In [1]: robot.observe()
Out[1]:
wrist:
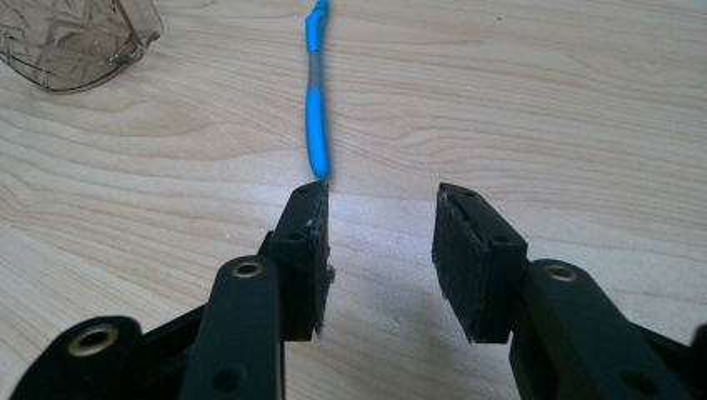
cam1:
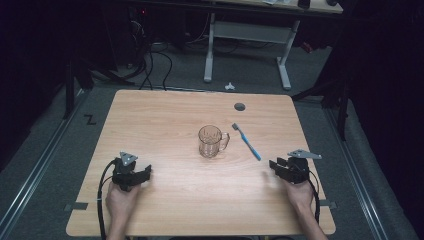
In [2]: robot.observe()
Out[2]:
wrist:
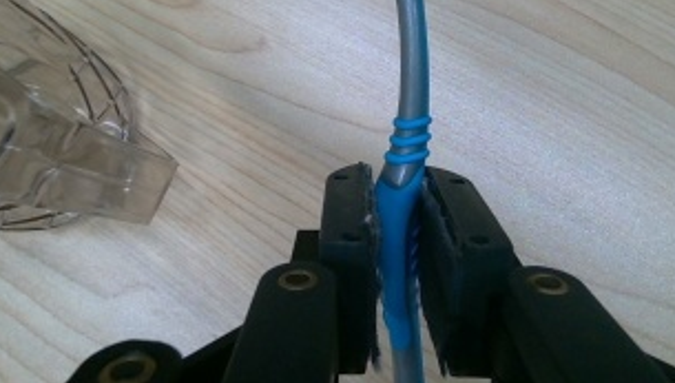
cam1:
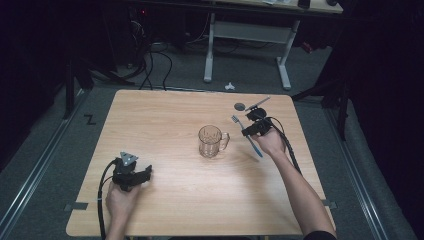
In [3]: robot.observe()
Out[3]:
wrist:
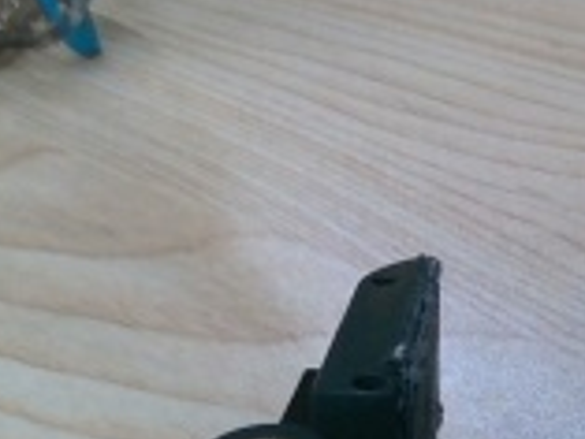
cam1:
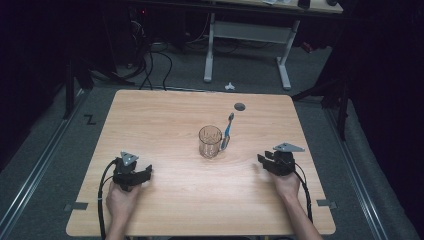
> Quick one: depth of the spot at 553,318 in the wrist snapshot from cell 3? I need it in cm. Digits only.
13.4
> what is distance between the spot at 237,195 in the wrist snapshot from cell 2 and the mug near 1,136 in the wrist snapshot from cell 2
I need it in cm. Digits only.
7.9
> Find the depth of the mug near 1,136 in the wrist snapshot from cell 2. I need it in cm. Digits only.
10.5
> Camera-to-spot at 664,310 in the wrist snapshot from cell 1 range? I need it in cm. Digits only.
11.8
